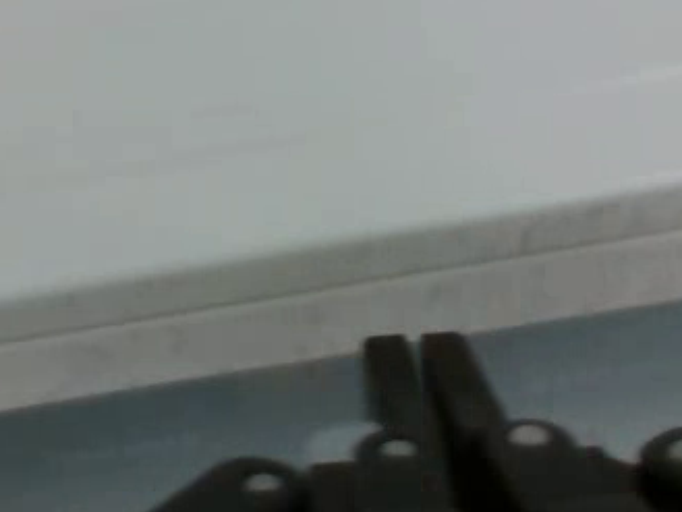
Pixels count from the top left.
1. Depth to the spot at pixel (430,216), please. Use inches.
Approximately 7.5 inches
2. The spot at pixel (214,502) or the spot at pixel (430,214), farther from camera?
The spot at pixel (430,214)
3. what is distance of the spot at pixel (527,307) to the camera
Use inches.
Approximately 8.4 inches
